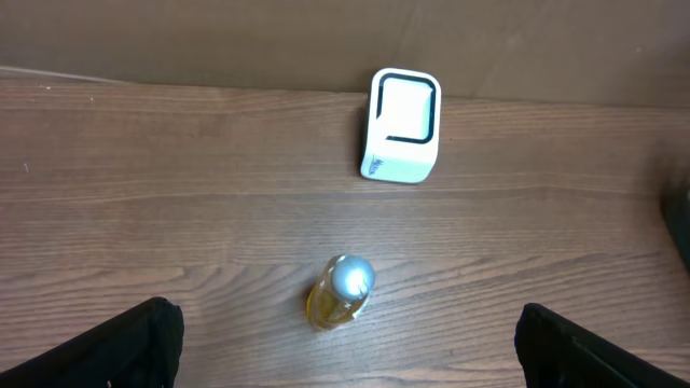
- is the point at (621, 254) closer than 90 centimeters to the camera
Format: JSON
- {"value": true}
- is the point at (21, 149) closer than 77 centimeters to the camera
Format: JSON
- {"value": true}
- is the point at (622, 352) closer than 14 centimeters to the camera
Format: JSON
- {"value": true}
- is the point at (126, 271) closer than 58 centimeters to the camera
Format: JSON
- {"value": true}
